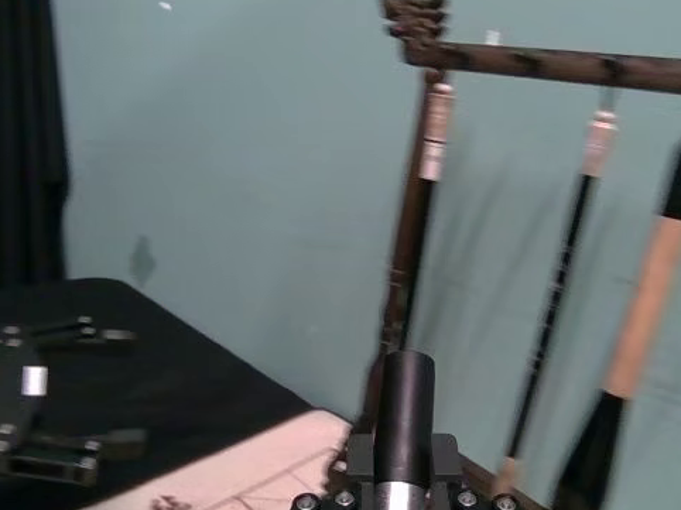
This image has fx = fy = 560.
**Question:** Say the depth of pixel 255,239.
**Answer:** 0.615 m

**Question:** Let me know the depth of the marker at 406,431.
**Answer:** 0.158 m

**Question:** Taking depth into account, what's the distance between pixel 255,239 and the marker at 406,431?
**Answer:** 0.475 m

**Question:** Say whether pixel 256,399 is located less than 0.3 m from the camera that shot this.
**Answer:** no

